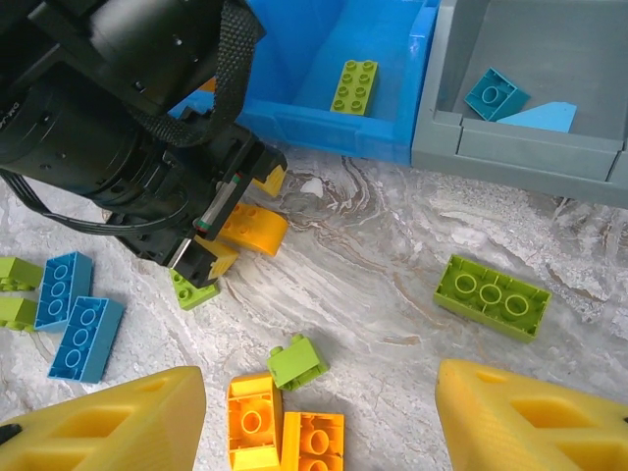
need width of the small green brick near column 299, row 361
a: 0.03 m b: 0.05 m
a

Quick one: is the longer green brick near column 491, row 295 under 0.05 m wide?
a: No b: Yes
b

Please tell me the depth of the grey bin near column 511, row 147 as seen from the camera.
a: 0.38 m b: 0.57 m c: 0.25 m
c

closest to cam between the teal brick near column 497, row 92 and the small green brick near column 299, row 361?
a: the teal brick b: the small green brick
b

